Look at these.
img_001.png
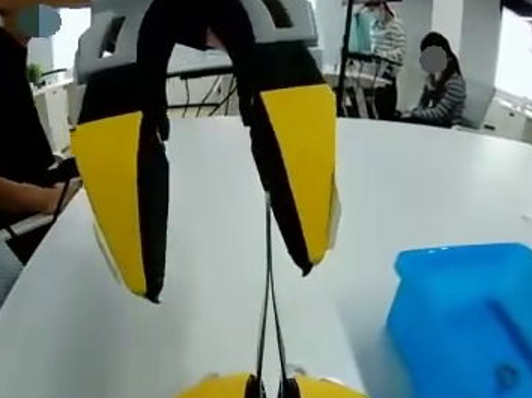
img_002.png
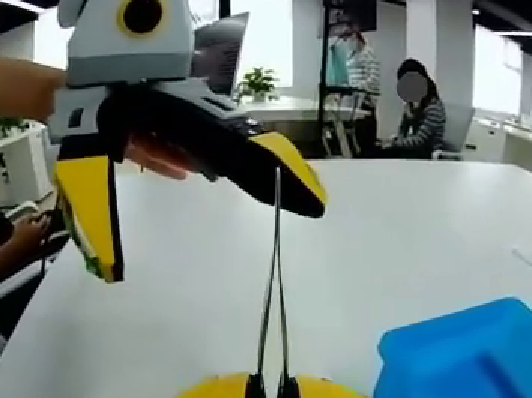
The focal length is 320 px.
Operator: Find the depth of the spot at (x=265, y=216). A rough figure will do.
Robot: roughly 0.42 m
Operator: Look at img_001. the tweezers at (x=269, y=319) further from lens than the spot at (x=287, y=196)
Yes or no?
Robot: yes
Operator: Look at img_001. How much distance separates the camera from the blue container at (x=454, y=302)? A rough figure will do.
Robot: roughly 0.18 m
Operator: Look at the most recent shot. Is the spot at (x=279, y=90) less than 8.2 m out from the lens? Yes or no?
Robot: yes
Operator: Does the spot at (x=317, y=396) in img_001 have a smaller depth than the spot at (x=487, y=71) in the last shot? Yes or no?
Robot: yes
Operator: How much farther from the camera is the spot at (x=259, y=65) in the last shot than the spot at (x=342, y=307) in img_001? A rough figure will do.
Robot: 3.96 m
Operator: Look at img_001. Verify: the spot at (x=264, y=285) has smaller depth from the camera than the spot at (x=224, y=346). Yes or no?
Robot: no
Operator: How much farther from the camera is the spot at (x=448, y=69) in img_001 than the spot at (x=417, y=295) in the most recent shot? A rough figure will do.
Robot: 1.47 m
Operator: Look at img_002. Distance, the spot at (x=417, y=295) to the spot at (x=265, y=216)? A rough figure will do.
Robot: roughly 0.23 m
